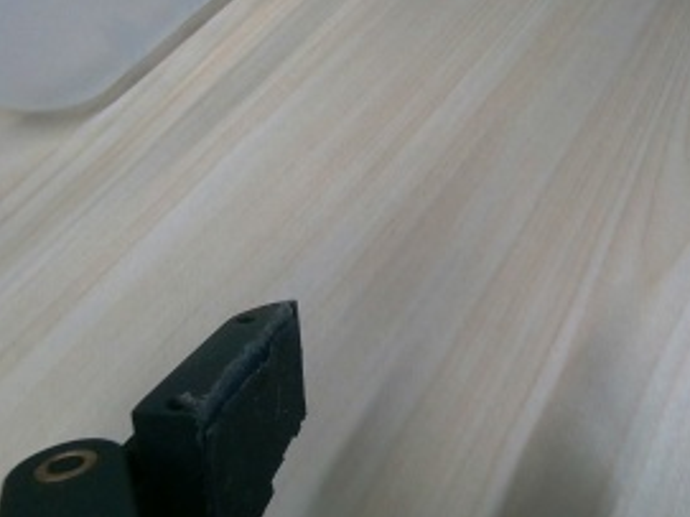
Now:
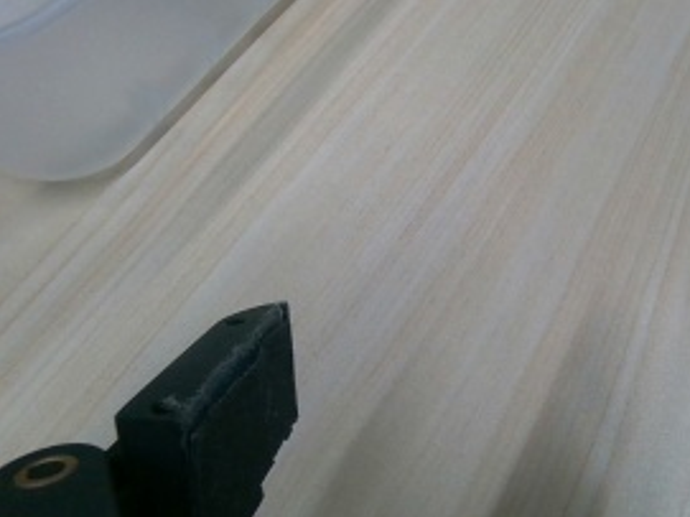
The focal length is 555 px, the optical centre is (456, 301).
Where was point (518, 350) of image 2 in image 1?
[473, 280]
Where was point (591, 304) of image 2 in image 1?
[548, 241]
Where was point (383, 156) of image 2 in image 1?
[353, 102]
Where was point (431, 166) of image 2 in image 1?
[399, 113]
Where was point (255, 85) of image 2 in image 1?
[234, 35]
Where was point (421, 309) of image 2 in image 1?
[381, 240]
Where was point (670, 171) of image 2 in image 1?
[632, 124]
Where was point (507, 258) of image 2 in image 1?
[468, 197]
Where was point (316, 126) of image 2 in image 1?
[291, 73]
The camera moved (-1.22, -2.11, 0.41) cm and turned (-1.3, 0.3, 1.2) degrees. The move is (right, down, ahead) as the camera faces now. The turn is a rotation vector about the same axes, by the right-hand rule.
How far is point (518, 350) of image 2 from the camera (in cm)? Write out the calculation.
Same point in image 1: (473, 280)
Lens distortion: small
Without the rotation = (473, 280) rotated by (1.3, -0.3, -1.2) degrees = (470, 267)
Parallax in y = 267 - 350 = -83 px
Pixels from centre = 267 - 301 = -34 px
Depth = (focal length * move down - pixels from centre * move ahead) / parallax = (555 * (-2.11) - (-34) * 0.41) / (-83) = (-1171.05 - (-13.94)) / (-83) = -1157.11 / (-83) = 13.9 cm
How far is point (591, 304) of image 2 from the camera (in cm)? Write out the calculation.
Same point in image 1: (548, 241)
Lens distortion: small
Without the rotation = (548, 241) rotated by (1.3, -0.3, -1.2) degrees = (544, 226)
Parallax in y = 226 - 304 = -78 px
Pixels from centre = 226 - 301 = -75 px
Depth = (focal length * move down - pixels from centre * move ahead) / parallax = (555 * (-2.11) - (-75) * 0.41) / (-78) = (-1171.05 - (-30.75)) / (-78) = -1140.3 / (-78) = 14.6 cm
